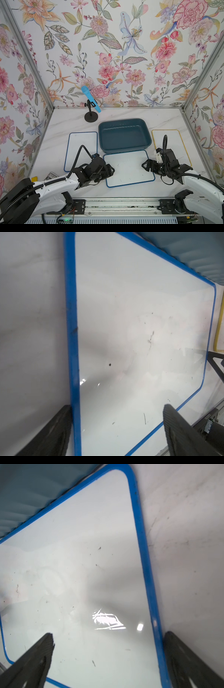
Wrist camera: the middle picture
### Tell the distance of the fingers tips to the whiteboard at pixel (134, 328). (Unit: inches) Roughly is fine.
3 in.

